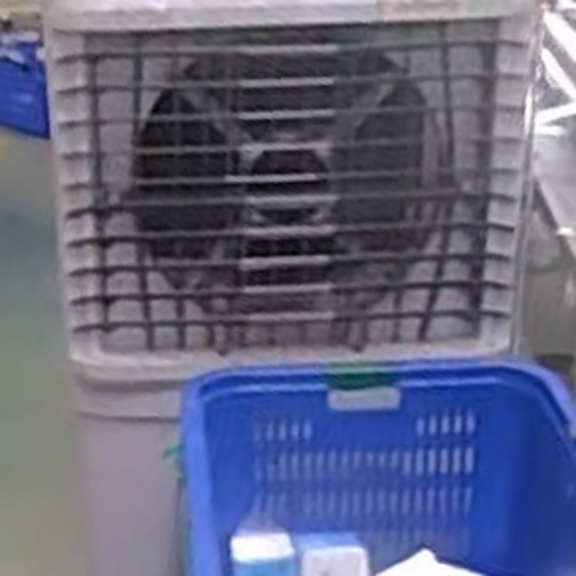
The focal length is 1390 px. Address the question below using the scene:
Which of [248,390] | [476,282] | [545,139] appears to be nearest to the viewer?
[248,390]

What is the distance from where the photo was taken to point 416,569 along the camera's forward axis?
181.0cm

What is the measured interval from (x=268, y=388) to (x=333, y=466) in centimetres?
15.8

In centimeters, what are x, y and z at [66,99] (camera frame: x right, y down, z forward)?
(-30.8, -26.1, 193.1)

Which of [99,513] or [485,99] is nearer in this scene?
[485,99]

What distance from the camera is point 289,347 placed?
2.108 meters

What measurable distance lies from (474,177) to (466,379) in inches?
12.29

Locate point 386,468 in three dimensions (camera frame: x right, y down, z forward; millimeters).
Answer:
(136, 249, 1923)

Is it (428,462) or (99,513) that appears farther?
(99,513)

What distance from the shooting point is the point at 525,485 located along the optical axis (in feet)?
6.293

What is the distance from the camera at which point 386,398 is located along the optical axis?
1.883 m

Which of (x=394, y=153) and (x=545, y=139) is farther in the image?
(x=545, y=139)

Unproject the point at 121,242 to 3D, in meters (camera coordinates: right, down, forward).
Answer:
(-0.242, -0.066, 2.015)

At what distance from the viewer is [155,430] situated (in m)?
2.192

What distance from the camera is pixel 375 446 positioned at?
1904 mm

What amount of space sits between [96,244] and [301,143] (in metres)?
0.329

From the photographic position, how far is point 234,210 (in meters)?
2.023

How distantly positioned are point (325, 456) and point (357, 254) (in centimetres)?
32.7

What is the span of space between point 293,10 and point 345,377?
1.620 feet

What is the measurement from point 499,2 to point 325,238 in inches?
15.99

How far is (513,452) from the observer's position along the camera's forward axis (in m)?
1.899

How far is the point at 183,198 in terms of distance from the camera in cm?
200.2

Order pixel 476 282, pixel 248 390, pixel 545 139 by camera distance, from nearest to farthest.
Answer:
pixel 248 390
pixel 476 282
pixel 545 139
